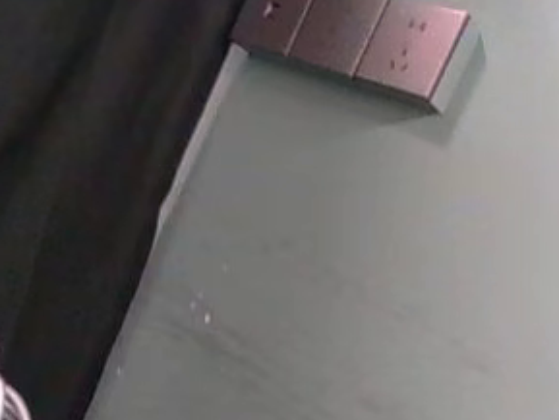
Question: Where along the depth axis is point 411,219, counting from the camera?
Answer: 746 millimetres

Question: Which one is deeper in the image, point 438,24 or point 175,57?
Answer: Point 175,57

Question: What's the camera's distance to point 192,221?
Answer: 889 millimetres

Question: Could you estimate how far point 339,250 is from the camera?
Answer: 780 millimetres

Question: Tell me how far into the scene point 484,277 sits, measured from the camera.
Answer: 695 millimetres

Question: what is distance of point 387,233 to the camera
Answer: 755 millimetres

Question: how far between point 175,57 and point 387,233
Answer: 310 millimetres

